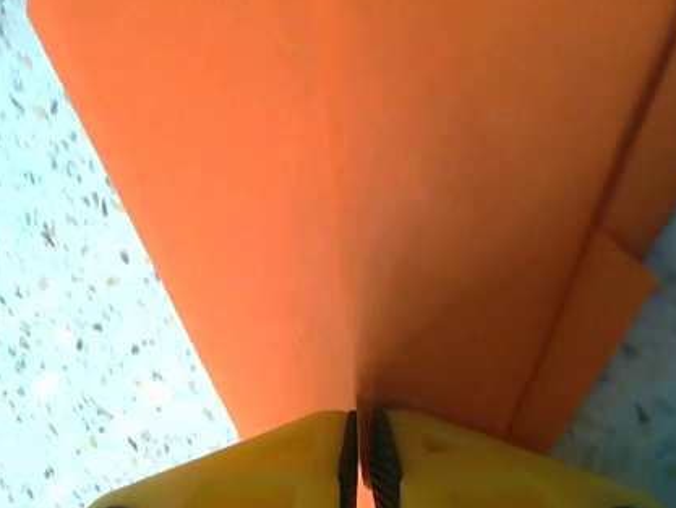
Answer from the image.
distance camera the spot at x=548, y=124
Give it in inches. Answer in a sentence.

Relative to the camera, the spot at x=548, y=124 sits at a depth of 2.7 inches.

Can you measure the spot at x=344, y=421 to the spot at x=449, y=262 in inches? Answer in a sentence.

Taking depth into account, the spot at x=344, y=421 and the spot at x=449, y=262 are 1.0 inches apart.

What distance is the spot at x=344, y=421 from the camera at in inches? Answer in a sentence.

Looking through the camera, the spot at x=344, y=421 is about 3.4 inches away.

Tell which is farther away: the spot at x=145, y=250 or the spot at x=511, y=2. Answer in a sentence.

In this photo, of the spot at x=145, y=250 and the spot at x=511, y=2, the more distant one is the spot at x=145, y=250.

